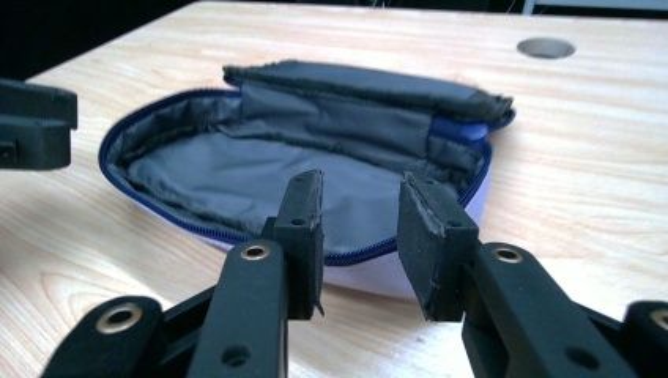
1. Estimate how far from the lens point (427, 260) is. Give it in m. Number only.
0.080
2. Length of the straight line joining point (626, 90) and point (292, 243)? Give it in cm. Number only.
31.3
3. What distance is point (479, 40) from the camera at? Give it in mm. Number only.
356
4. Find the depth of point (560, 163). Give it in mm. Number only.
214
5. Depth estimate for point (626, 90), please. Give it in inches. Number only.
10.3
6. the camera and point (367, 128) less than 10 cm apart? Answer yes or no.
no
